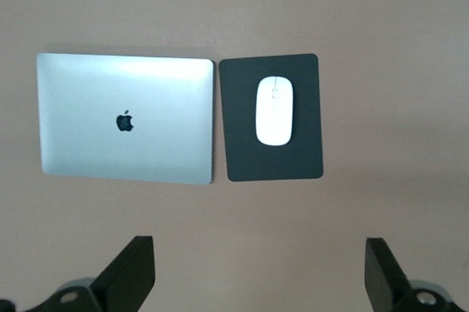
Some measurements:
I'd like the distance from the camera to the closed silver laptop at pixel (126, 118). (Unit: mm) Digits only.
603

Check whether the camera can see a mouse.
yes

